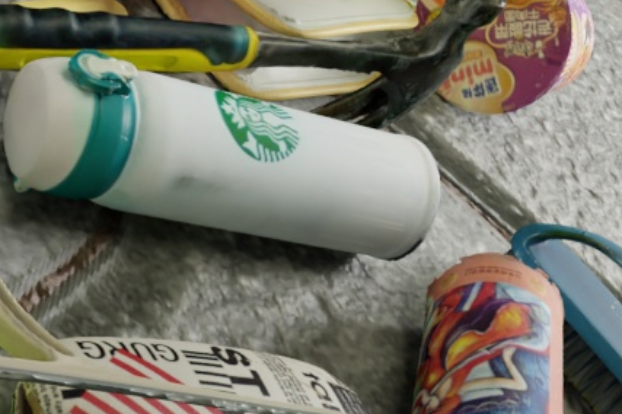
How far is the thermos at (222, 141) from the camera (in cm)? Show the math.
Edge pixels: (5, 108), (439, 204)
Physical span parallel to the image plane ≈ 21.2 cm
Apparent span = √((439 − 5)² + (204 − 108)²) = 444 px
Focal length ≈ 1340 px
Depth = focal length × physical span / apparent span = 1340 × 21.2 / 444 = 64.0 cm
